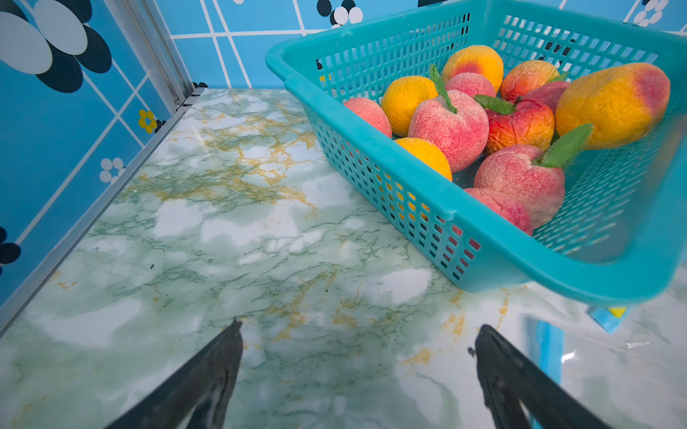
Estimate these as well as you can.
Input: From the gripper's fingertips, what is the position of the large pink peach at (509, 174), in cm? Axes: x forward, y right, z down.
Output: (8.8, 11.7, -7.0)
